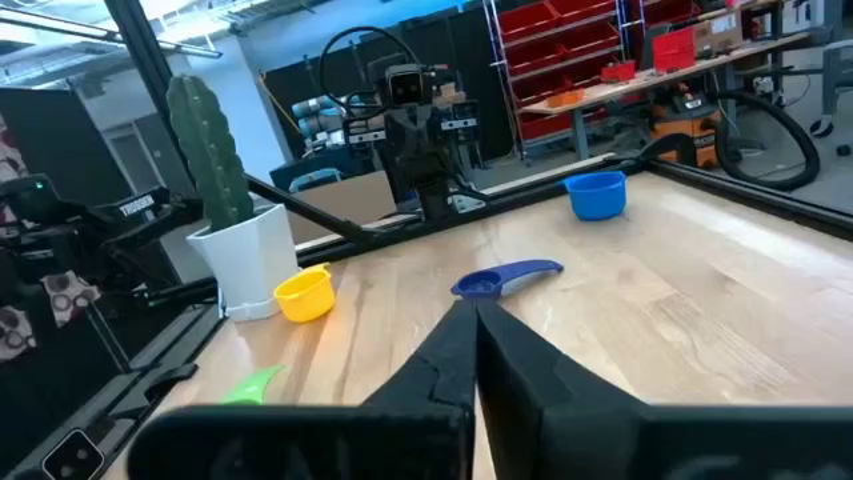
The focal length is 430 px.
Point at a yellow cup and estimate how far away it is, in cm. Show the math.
Pixel: (303, 294)
Edges: (281, 308), (331, 283)
Apparent span = √((331 - 281)² + (308 - 283)²) = 56 px
Physical span ≈ 7.2 cm
Depth = focal length · physical span / apparent span = 430 · 7.2 / 56 = 55.3 cm
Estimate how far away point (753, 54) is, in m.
2.935
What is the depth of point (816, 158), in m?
2.565
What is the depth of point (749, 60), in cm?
317.7
